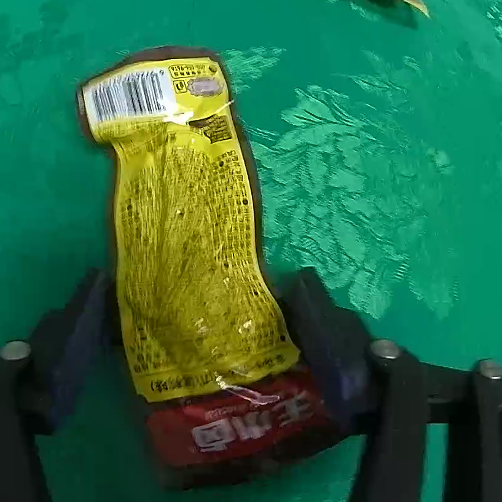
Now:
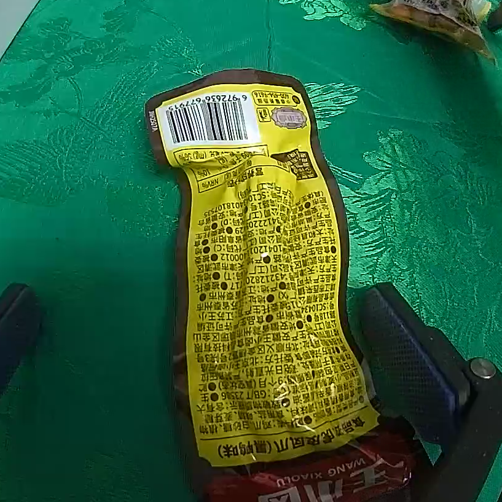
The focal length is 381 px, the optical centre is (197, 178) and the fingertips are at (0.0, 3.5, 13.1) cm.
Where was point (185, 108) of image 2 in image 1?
[108, 88]
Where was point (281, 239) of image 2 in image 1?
[194, 195]
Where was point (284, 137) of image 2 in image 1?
[200, 105]
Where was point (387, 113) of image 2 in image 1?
[308, 71]
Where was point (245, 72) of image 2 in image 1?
[163, 49]
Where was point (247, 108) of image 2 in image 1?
[164, 82]
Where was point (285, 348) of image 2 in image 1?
[202, 290]
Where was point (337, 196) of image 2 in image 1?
[249, 154]
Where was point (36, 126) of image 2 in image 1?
out of view
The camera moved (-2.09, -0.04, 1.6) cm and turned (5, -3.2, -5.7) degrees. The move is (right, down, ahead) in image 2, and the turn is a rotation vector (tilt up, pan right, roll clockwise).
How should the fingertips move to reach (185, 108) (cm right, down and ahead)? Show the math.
In image 1: (108, 88)
Lens distortion: too large to triangulate
Estimated depth ≈ 13.8 cm
Right of the camera = (x - centre x) * depth / focal length = (185 - 197) * 13.8 / 381 = -0.4 cm
Down from the camera = (y - centre y) * depth / focal length = (108 - 178) * 13.8 / 381 = -2.5 cm
Offset = (right, down, depth) - fingertips = (-0.4, -2.5, 13.8) - (0.0, 3.5, 13.1) = (-0.4, -6.0, 0.7) cm
If I closed now, would that point be between the fingertips? no
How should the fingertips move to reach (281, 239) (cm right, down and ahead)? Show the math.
In image 1: (194, 195)
Lens distortion: small
Without the rotation = (194, 195) rotated by (-5, 3.2, 5.7) degrees = (212, 229)
Shift in x = 212 - 281 = -69 px
Pixels from centre = 212 - 197 = 15 px
Depth = (focal length * move right - pixels from centre * move ahead) / shift = (381 * (-2.09) - 15 * 1.6) / (-69) = (-796.29 - 24) / (-69) = -820.29 / (-69) = 11.9 cm
Right of the camera = (x - centre x) * depth / focal length = (281 - 197) * 11.9 / 381 = 2.6 cm
Down from the camera = (y - centre y) * depth / focal length = (239 - 178) * 11.9 / 381 = 1.9 cm
Offset = (right, down, depth) - fingertips = (2.6, 1.9, 11.9) - (0.0, 3.5, 13.1) = (2.6, -1.6, -1.2) cm
If I closed now, would that point be between the fingertips? no
